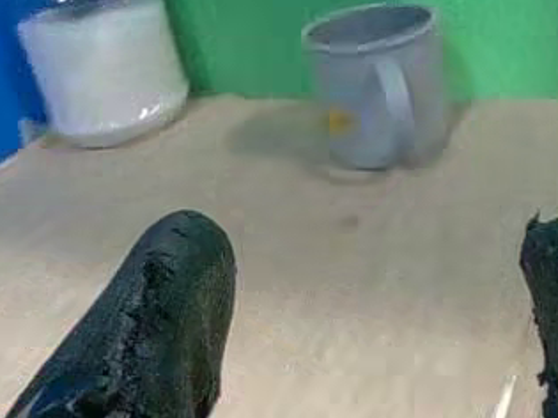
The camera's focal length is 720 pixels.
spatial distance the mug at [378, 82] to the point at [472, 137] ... 8.2 cm.
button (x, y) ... Not in frame.
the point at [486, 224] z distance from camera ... 36.7 cm.
